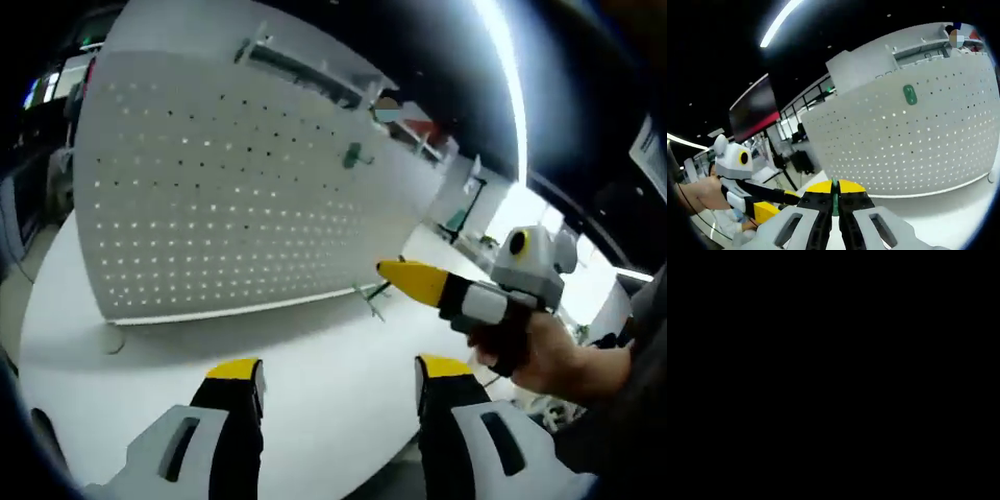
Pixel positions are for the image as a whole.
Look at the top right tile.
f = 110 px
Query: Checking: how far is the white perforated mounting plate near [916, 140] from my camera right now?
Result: 20.7 centimetres
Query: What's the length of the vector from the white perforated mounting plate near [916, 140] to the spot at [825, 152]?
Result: 30.1 centimetres
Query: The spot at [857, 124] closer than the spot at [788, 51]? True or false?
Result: True
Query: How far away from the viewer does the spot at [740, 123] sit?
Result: 64.4 centimetres
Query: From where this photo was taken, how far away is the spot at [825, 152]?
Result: 39.6 centimetres
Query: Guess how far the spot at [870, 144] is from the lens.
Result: 28.4 centimetres
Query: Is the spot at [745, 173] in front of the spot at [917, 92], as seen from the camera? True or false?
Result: True
